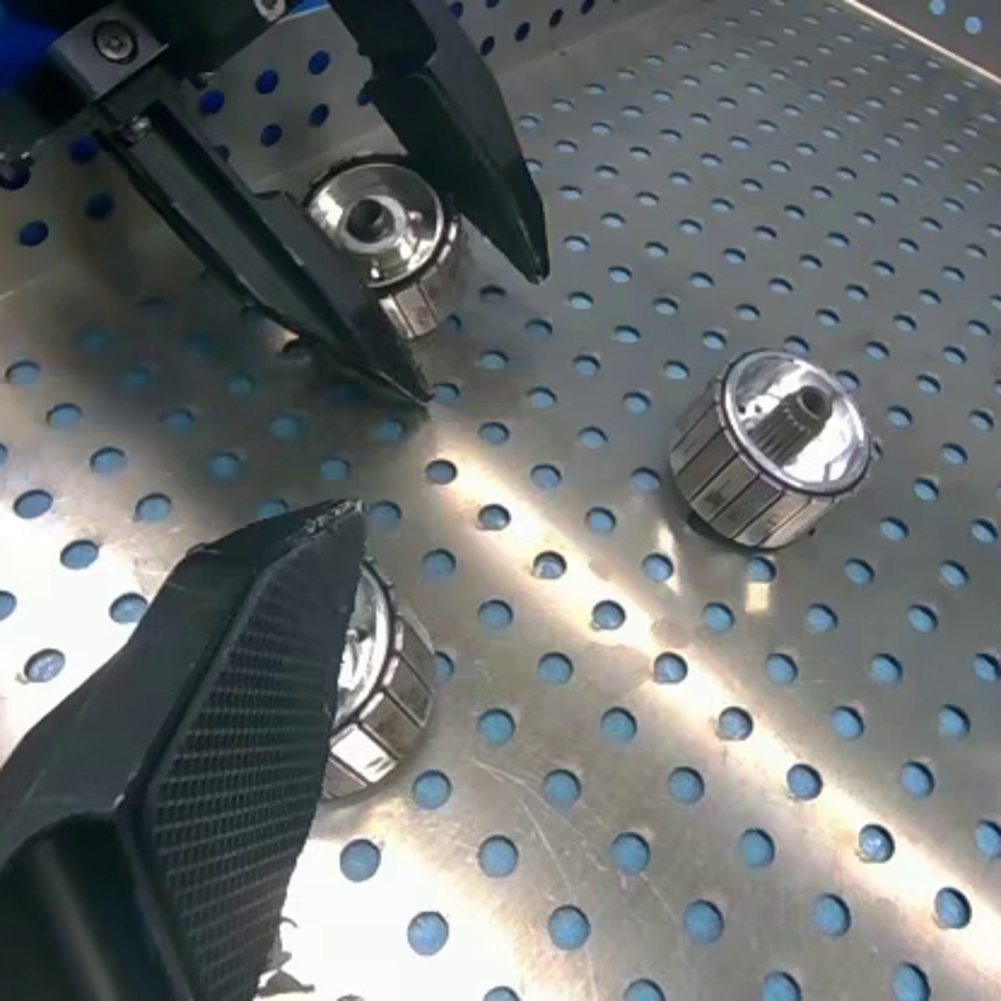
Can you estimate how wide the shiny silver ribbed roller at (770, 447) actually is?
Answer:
4.7 cm
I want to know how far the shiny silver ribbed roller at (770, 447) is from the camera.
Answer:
22.1 cm
